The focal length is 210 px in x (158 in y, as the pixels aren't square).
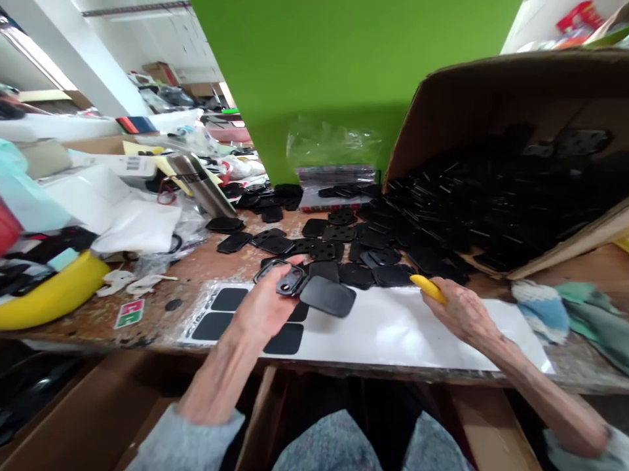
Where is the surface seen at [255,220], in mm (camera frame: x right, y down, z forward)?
(-169, -58, 637)

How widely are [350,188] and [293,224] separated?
22.9cm

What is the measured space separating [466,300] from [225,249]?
0.512 meters

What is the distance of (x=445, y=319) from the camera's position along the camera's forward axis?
0.815 ft

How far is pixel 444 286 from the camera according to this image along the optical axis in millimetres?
278

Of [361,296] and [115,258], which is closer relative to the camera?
[361,296]

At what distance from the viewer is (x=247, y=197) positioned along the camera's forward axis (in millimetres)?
736

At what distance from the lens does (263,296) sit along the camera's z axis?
25.0 centimetres

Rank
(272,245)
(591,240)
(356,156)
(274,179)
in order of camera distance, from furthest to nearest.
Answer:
1. (274,179)
2. (356,156)
3. (272,245)
4. (591,240)

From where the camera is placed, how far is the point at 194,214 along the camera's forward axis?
64.1 centimetres

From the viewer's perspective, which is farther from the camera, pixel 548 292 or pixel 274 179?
pixel 274 179

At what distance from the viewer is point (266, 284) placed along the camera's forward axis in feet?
0.860

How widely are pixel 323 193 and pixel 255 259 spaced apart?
0.328 m

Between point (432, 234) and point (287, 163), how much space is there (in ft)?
1.597

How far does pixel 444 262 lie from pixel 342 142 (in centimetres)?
48.6

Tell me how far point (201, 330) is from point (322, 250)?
28.2cm

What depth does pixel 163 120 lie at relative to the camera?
58.52 inches

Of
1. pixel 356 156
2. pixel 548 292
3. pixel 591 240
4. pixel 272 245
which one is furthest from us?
pixel 356 156

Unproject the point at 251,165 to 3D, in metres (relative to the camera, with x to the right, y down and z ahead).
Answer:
(-0.263, -0.397, 0.918)

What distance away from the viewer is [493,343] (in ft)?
0.663

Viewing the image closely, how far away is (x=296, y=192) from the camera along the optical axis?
69.2 centimetres

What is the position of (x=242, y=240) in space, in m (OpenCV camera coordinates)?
(-0.181, 0.015, 0.560)

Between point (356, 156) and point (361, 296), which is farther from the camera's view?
point (356, 156)
